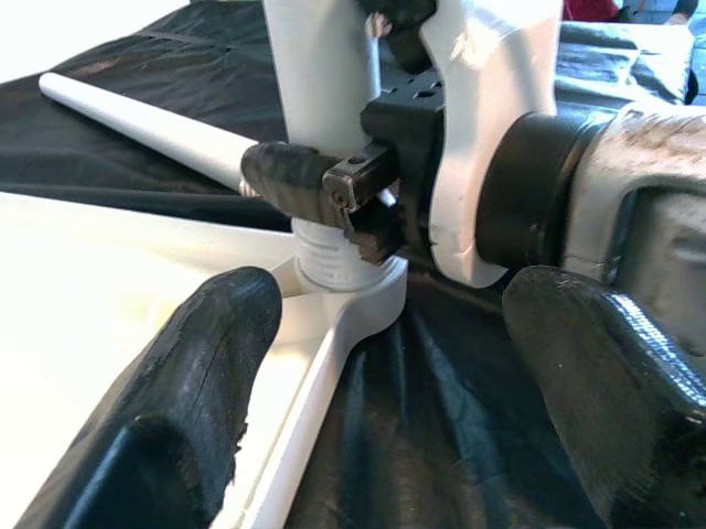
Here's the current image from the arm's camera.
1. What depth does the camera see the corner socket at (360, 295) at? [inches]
7.2
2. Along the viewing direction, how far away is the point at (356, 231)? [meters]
0.128
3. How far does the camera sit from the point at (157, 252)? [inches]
9.4
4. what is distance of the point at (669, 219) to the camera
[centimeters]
8.6
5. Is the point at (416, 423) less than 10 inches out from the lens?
Yes.
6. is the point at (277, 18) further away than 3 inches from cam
Yes.
